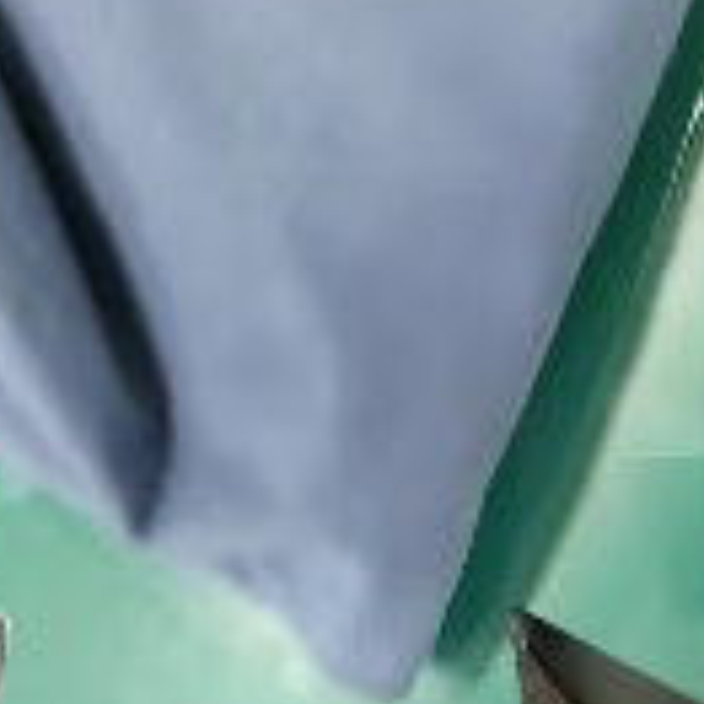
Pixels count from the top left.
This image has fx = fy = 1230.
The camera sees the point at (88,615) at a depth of 313 millimeters.
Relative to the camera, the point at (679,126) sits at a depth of 248 millimeters.
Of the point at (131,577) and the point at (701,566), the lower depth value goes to the point at (701,566).
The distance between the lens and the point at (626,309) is 252 millimeters.
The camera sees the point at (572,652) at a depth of 156 millimeters.
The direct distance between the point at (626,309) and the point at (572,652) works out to 110 millimeters.
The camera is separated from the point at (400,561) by 268 millimeters.
